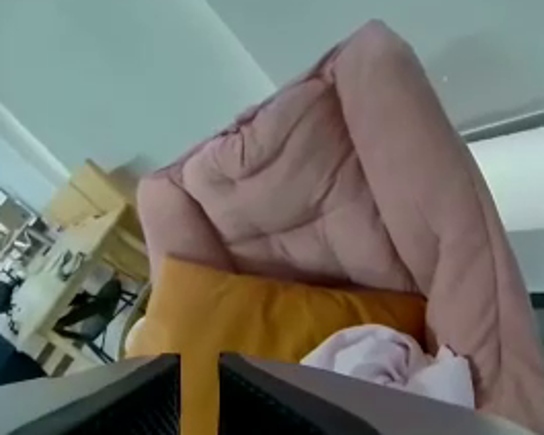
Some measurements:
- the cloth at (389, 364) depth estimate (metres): 0.37
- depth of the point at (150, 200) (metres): 0.68
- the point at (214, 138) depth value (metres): 0.63
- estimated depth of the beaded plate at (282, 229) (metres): Not in this picture
